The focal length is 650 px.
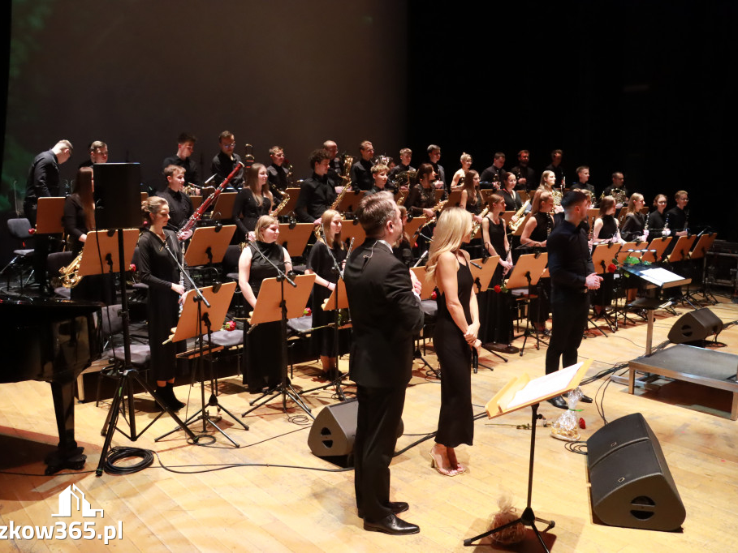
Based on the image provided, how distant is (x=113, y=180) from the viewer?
435 centimetres

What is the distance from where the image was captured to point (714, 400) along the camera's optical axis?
20.6 feet

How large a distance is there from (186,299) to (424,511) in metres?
2.39

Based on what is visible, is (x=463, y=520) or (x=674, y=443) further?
(x=674, y=443)

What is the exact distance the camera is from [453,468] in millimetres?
4622

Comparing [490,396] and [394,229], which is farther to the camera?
[490,396]

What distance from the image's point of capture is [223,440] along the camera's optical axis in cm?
515

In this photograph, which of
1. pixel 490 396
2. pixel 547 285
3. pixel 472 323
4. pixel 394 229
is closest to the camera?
pixel 394 229

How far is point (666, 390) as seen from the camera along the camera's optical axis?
6.54 metres

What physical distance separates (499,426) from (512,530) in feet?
6.13

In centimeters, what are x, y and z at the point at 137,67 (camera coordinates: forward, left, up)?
(1007, 359, 324)

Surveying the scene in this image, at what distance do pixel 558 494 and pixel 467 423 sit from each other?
2.44 ft

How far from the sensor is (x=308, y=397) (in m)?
6.14

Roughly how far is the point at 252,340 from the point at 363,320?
257 cm

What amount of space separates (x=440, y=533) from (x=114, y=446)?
8.59 feet

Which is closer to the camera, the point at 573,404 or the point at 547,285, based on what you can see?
the point at 573,404

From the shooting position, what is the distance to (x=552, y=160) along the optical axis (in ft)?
44.6

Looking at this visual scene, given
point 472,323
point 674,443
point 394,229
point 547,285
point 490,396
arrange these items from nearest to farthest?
point 394,229 < point 472,323 < point 674,443 < point 490,396 < point 547,285

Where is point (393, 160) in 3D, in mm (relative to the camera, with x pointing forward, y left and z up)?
(13907, -517, 2480)

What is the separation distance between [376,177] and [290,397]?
3.52m

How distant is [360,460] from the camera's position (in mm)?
3773

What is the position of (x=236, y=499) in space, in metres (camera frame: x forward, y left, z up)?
(4.20, 0.85, -1.44)

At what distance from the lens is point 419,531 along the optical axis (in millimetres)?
3809
